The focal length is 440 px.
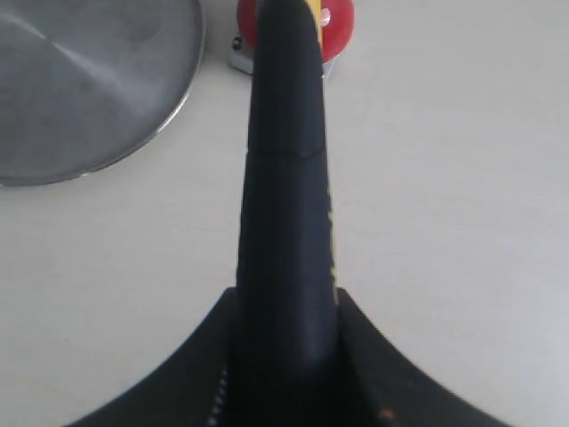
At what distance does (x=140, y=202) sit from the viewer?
0.338 m

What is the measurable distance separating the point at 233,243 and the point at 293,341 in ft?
0.852

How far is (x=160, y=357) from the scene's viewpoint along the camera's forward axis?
31.0cm

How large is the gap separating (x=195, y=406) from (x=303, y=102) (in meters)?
0.064

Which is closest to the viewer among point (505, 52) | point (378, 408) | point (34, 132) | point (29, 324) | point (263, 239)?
point (378, 408)

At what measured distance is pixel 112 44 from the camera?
371mm

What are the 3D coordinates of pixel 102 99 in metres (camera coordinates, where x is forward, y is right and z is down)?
(0.357, -0.146, -0.078)

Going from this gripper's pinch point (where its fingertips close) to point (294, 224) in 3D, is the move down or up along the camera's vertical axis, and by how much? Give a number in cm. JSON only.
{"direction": "up", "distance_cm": 2.6}

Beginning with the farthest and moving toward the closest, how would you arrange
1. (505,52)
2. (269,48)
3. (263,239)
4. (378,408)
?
(505,52) > (269,48) > (263,239) > (378,408)

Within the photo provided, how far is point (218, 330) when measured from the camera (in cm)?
8.6

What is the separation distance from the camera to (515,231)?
355mm

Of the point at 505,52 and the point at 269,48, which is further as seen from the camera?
the point at 505,52

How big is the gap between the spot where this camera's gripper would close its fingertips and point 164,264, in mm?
226

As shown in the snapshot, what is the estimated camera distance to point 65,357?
30.6 centimetres

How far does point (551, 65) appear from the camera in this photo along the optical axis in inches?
15.79

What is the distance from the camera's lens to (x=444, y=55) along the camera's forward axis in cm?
39.4

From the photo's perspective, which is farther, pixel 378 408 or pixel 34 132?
pixel 34 132

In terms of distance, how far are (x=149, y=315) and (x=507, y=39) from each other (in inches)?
15.26

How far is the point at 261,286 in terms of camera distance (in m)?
0.083

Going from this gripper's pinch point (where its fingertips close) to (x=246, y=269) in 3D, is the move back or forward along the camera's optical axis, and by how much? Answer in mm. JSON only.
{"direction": "back", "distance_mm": 34}

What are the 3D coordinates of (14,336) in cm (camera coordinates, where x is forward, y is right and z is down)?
(30.7, -18.7, 9.8)

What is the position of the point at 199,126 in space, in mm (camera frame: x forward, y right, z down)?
(358, -69, -56)

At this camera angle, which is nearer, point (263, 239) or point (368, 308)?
point (263, 239)

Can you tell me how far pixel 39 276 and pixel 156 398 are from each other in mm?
300

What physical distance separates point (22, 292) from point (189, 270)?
0.117 metres

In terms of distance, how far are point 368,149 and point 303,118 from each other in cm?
27.6

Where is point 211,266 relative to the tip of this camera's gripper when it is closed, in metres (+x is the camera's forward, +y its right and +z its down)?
(0.209, -0.054, 0.021)
